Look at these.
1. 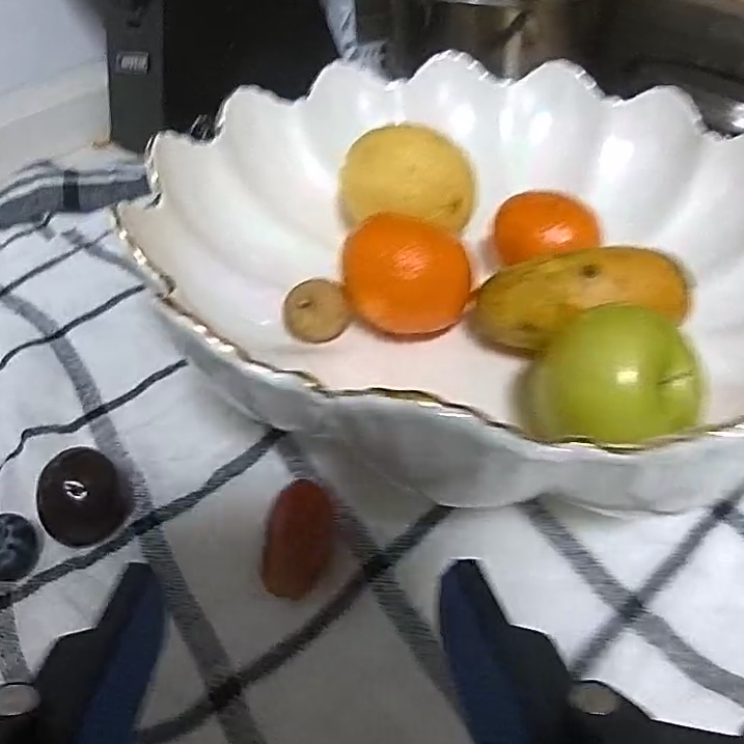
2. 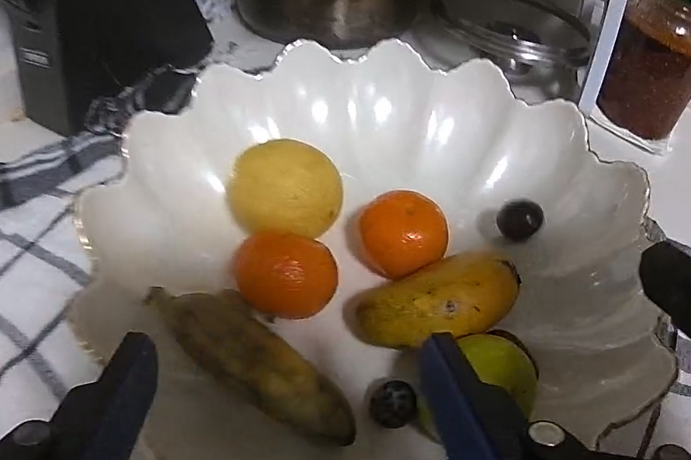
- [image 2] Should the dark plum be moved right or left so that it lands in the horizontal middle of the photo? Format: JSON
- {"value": "left"}
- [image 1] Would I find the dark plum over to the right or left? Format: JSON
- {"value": "left"}
